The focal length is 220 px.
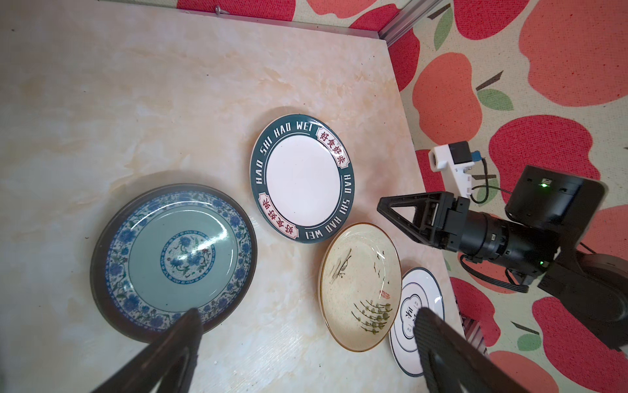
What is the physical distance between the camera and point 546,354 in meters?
0.482

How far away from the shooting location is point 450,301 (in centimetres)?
52.1

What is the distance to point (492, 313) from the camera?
0.546 meters

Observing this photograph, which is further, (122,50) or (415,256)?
(415,256)

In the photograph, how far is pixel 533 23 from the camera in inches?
14.29

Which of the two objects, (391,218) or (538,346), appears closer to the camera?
(391,218)

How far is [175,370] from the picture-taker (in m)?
0.078

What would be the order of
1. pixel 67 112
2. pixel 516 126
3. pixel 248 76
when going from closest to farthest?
pixel 67 112, pixel 248 76, pixel 516 126

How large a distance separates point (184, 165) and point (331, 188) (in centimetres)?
21.4

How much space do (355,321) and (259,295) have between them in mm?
168

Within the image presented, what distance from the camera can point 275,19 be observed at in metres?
0.375

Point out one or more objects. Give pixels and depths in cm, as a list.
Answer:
- blue-patterned plate [173, 259]: 23.8 cm

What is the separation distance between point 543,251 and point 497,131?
270 mm

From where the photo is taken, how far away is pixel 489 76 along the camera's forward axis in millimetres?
425

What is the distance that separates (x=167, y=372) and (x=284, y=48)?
391 mm

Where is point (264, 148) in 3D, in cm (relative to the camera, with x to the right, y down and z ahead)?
(-6.1, -5.6, 30.1)

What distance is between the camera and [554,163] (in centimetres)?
39.0

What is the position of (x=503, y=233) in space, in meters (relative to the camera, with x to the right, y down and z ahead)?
(0.244, 0.048, 0.276)
